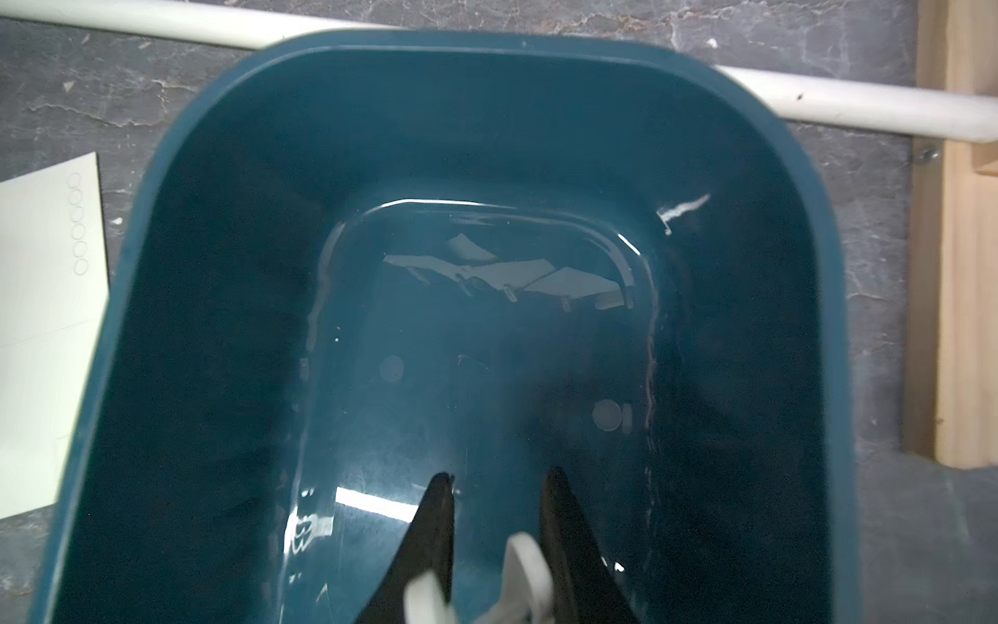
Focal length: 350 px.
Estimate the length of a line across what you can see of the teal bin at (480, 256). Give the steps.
True size ≈ 16.6 cm
Edge pixels: (103, 327), (844, 327)
Size in the image = 844 − 103 = 741 px
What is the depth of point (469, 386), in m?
0.14
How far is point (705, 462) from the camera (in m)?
0.11
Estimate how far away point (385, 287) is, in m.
0.14
